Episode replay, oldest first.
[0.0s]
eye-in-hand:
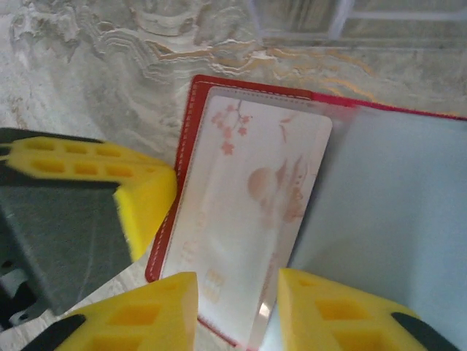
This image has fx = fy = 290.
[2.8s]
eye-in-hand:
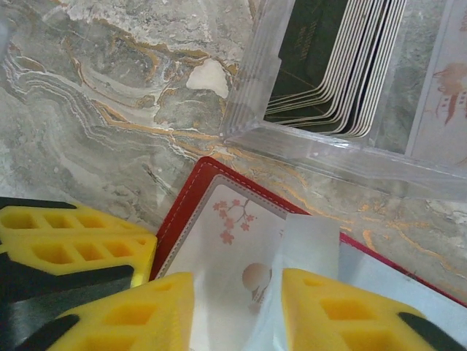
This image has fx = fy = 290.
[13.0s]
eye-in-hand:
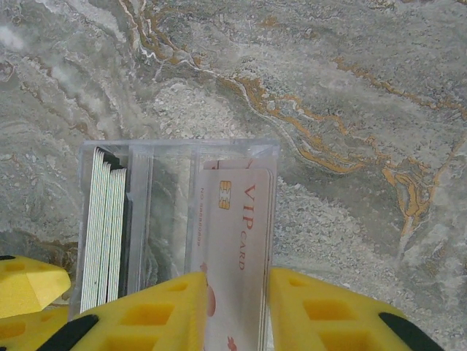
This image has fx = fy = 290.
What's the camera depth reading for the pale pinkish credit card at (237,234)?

0.11m.

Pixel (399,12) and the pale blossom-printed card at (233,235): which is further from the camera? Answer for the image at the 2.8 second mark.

The pale blossom-printed card at (233,235).

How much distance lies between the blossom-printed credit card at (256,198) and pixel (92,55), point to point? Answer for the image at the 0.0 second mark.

0.14m.

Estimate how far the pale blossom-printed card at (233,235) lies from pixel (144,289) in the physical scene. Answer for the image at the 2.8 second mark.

0.06m.

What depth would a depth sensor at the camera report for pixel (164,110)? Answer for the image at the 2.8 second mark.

0.14m.

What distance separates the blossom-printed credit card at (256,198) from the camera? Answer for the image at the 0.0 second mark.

0.11m.

